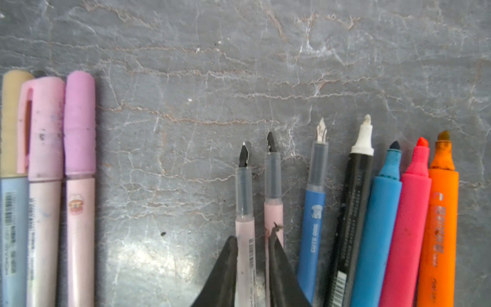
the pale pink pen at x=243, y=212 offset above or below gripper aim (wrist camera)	Up by 0.7 centimetres.
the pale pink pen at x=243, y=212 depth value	10.7 centimetres.
